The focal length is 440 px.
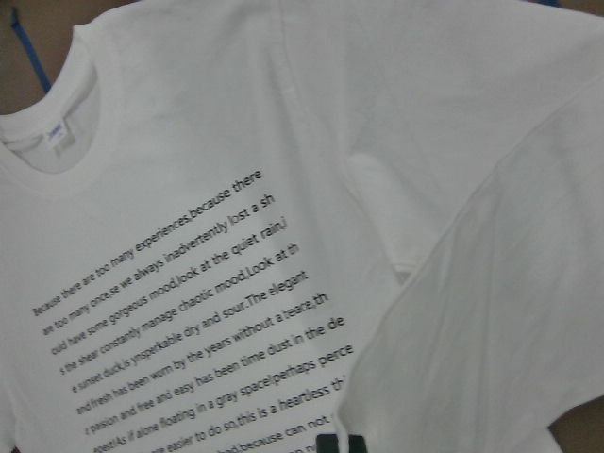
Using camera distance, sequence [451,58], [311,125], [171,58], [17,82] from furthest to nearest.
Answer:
[17,82] > [171,58] > [311,125] > [451,58]

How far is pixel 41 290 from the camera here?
46.4cm

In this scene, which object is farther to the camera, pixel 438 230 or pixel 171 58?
pixel 171 58

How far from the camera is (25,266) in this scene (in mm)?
470

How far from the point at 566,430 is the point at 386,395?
7.01 inches

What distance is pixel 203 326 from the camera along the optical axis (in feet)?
1.308

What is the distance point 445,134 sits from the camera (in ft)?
1.028

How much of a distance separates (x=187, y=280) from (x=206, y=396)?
11.1 cm

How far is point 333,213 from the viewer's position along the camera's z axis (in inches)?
13.47

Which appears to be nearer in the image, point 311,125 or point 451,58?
point 451,58

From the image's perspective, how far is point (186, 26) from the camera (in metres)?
0.372

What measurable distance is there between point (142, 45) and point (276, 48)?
0.131 meters

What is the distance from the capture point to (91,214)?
431 millimetres

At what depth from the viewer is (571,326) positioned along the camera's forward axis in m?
0.292

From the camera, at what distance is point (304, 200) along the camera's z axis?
0.350 m

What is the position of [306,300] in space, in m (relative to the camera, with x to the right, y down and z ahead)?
(0.002, 0.062, 0.360)

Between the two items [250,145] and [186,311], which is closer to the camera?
[250,145]

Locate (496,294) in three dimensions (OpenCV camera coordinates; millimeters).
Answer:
(130, 47, 294)

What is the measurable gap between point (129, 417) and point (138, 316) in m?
0.109

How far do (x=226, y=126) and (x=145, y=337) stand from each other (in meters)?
0.218

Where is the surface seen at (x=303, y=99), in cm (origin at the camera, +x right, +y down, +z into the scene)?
(0.0, -9.8, 34.1)

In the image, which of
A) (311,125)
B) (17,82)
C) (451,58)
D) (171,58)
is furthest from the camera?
(17,82)

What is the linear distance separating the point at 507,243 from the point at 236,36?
0.859 ft
